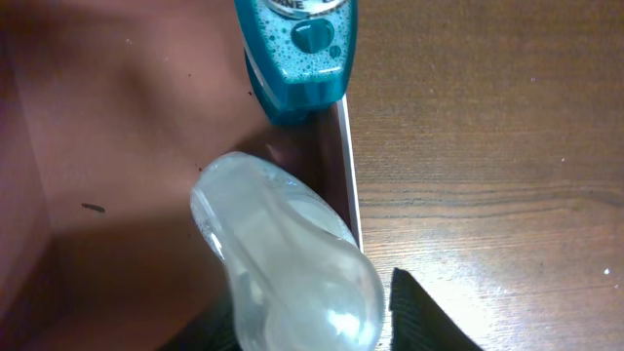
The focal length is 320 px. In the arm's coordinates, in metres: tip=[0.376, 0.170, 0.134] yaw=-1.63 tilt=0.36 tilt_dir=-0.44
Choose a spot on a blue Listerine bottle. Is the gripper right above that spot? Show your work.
Blue Listerine bottle: at (299, 32)
Where the gripper would land: (283, 204)
Offset right in the picture ≈ -0.002 m
Offset up in the picture ≈ 0.076 m
Picture right, in the arm's axes = (cos(yaw), sin(yaw)) = (cos(-1.63), sin(-1.63)) = (-0.059, -0.998)
Picture up, in the arm's axes = (-sin(yaw), cos(yaw)) = (0.998, -0.059)
Move = offset right × picture right + offset up × picture up = -0.002 × (-0.059, -0.998) + 0.076 × (0.998, -0.059) = (0.076, -0.002) m
New position = tip + move = (0.376, 0.170) + (0.076, -0.002) = (0.452, 0.168) m
Distance to move = √(0.076² + (-0.002)²) = 0.076 m
Lined up (within 0.02 m)? 0.076 ≥ 0.02, so no
